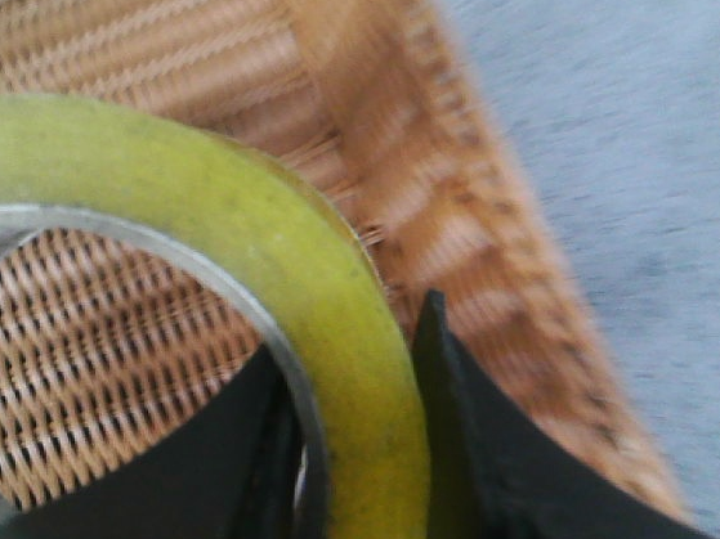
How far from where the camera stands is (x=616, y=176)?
0.790 feet

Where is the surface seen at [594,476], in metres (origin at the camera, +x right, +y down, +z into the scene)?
(0.027, 0.023, 0.073)

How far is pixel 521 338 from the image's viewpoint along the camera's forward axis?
175mm

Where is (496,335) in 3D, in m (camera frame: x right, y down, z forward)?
(0.039, 0.019, 0.183)

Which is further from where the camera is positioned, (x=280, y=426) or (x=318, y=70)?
(x=318, y=70)

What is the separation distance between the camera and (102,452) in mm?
220

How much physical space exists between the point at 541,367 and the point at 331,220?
0.318 ft

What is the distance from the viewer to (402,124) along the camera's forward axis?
0.616 ft

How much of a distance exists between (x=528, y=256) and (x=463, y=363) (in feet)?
0.265

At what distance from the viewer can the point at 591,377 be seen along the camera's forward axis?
16.8 centimetres

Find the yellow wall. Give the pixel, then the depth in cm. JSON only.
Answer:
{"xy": [369, 389], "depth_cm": 9.0}

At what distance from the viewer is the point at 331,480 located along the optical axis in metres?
0.091

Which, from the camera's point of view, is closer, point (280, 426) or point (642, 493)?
point (280, 426)

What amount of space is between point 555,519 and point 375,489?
3.4 centimetres

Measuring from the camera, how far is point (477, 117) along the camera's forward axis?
0.580ft

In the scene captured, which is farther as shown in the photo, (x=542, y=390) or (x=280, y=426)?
(x=542, y=390)

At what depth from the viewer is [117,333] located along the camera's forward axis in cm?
22.5
